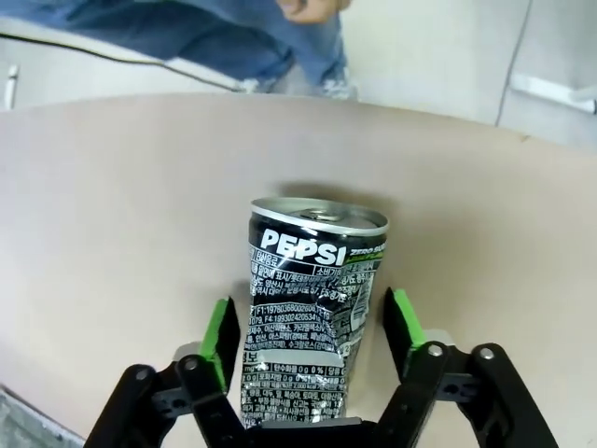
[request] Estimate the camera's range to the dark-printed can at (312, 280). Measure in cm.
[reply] 10.9 cm
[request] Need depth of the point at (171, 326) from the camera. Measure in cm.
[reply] 17.8 cm
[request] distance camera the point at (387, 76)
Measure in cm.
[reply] 85.5 cm
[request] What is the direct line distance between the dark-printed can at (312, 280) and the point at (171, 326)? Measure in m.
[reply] 0.110 m
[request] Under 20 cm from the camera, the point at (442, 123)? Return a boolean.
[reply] true
